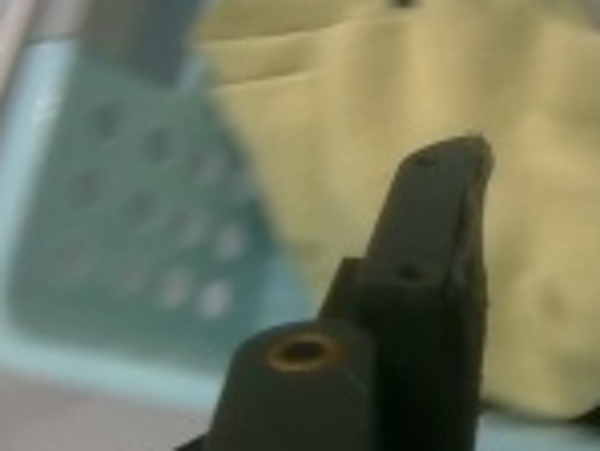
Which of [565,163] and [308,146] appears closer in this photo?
[565,163]

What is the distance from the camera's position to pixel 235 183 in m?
0.236

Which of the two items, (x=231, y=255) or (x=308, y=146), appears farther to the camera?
(x=231, y=255)

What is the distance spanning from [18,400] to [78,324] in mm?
100

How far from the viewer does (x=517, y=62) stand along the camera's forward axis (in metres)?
0.177

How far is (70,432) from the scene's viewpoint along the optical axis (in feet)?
0.901

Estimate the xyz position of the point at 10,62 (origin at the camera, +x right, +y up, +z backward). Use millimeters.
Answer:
(-58, 34, -199)

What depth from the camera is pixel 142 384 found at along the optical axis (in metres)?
0.163

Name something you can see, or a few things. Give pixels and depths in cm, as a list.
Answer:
- yellow sock (513, 167): 17.3 cm

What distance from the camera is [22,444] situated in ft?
0.925

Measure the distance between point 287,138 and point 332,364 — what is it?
136 mm

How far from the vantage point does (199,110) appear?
223 millimetres

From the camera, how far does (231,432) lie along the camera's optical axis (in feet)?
0.213

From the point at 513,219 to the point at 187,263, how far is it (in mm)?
87

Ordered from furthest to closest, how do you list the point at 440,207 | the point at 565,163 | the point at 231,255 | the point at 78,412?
the point at 78,412
the point at 231,255
the point at 565,163
the point at 440,207

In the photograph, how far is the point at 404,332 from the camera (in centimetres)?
7.4

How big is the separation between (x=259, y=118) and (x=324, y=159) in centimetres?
2.3

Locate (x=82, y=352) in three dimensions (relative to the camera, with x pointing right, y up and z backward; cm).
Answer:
(-3.8, -2.3, -18.0)
